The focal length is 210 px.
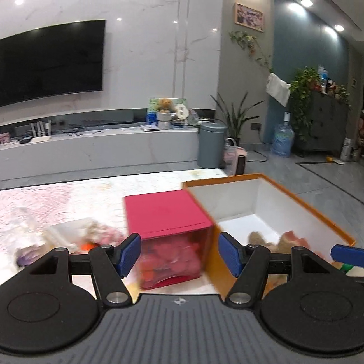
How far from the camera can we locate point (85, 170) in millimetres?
1674

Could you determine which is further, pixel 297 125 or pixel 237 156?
pixel 297 125

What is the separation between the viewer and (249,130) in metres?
2.33

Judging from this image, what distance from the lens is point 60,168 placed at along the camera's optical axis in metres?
1.58

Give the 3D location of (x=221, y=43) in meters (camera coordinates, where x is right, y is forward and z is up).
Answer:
(0.403, 1.766, 1.421)

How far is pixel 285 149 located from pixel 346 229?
4.675ft

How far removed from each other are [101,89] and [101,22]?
62.5 cm

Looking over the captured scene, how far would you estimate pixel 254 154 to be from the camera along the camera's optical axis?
226.3 cm

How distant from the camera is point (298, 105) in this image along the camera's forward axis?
216.4 centimetres

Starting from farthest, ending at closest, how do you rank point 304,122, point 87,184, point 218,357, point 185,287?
point 304,122 → point 87,184 → point 185,287 → point 218,357

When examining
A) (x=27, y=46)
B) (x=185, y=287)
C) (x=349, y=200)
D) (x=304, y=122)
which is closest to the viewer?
(x=185, y=287)

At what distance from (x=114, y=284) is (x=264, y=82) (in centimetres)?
254.0

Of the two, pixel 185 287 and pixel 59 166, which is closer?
pixel 185 287

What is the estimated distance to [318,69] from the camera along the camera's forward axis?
2141 millimetres

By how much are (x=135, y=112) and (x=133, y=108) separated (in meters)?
0.06

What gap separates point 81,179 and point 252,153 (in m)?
1.82

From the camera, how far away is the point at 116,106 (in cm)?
176.2

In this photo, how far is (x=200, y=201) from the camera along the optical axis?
1.423 feet

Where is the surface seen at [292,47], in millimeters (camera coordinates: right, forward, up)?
(1389, 1942, 1693)

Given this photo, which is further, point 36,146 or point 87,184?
point 36,146

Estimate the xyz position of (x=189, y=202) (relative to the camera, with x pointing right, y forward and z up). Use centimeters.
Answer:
(1.2, 33.9, -3.4)

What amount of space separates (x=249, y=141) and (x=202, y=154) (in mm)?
888

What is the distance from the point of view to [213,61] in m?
1.84
